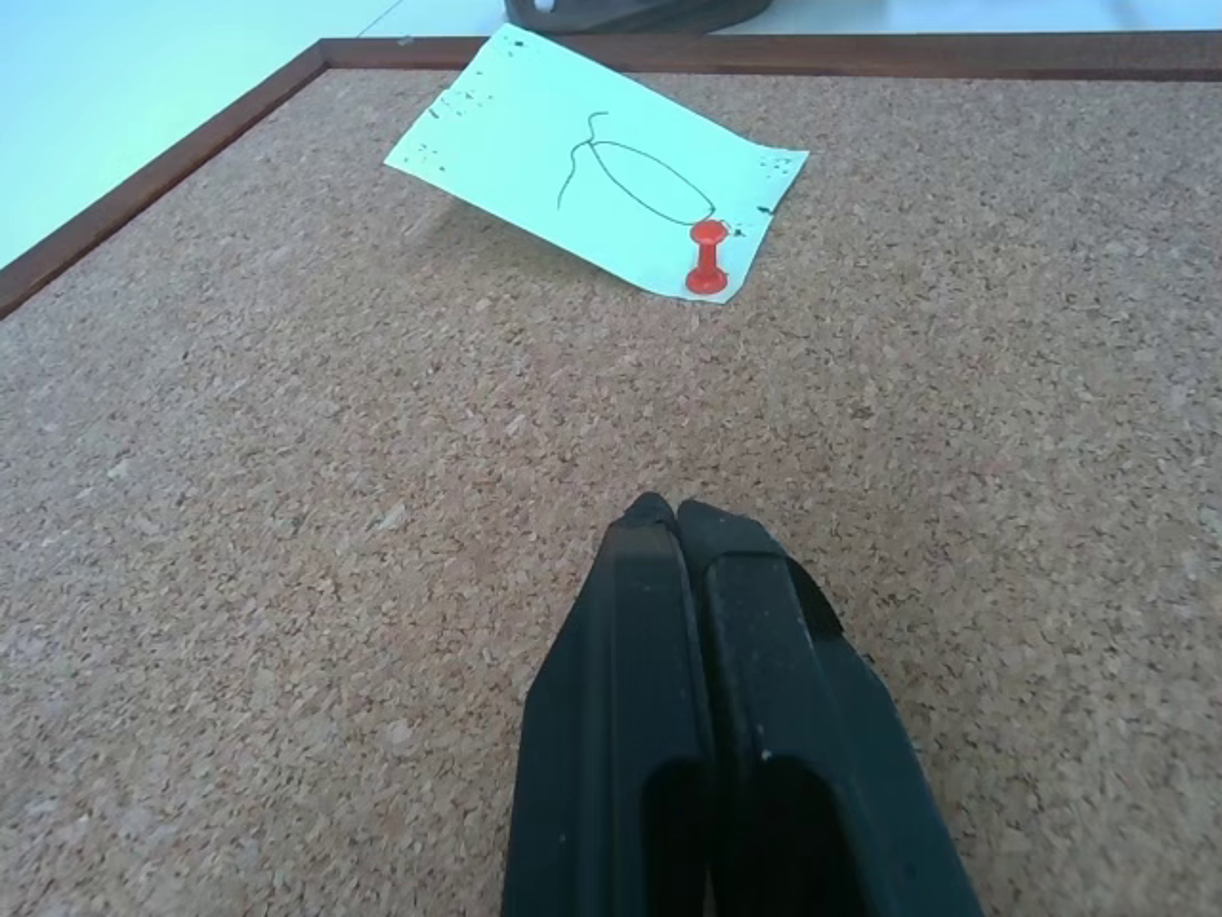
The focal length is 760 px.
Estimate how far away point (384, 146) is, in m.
0.207
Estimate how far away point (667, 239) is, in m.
0.152
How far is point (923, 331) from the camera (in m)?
0.126
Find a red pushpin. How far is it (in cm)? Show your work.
Pixel: (707, 277)
Opposite edges: (706, 220), (706, 293)
Size in pixels = 293 − 220 = 73 px
Physical size ≈ 1.3 cm
Distance = focal length × physical size / size in pixels = 760 × 1.3 / 73 = 13.5 cm
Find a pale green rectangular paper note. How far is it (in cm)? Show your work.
Pixel: (545, 138)
Opposite edges: (440, 97), (763, 236)
Size in pixels = √((763 − 440)² + (236 − 97)²) = 352 px
Physical size ≈ 7.4 cm
Distance = focal length × physical size / size in pixels = 760 × 7.4 / 352 = 16.0 cm
